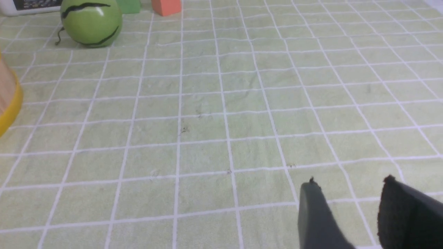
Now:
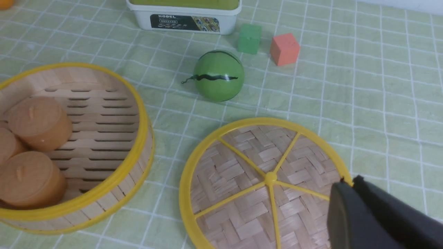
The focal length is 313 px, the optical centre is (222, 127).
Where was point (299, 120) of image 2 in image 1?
[194, 46]
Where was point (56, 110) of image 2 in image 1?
out of view
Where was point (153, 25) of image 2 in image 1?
[18, 7]
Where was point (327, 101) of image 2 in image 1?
[219, 29]
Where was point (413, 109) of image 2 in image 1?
[301, 20]
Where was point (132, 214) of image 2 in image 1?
out of view
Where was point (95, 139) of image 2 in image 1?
out of view
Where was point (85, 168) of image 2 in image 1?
out of view
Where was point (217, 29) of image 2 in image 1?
out of view
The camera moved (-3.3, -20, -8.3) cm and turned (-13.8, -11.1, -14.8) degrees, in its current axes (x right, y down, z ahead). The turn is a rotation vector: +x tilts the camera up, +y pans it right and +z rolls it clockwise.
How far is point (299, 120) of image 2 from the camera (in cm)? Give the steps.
In image 1: (194, 46)
Lens distortion: small
Without the rotation = (194, 46) rotated by (13.8, 11.1, 14.8) degrees = (289, -39)
Parallax in y = -39 - 120 = -159 px
Pixels from centre = -39 - 127 = -166 px
Depth = (focal length * move down - pixels from centre * move ahead) / parallax = (313 * (-20) - (-166) * (-8.3)) / (-159) = (-6260 - 1377.8) / (-159) = -7637.8 / (-159) = 48.0 cm
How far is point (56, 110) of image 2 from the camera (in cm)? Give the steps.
In image 1: out of view, so can't triangulate
Depth ~ 39.4 cm
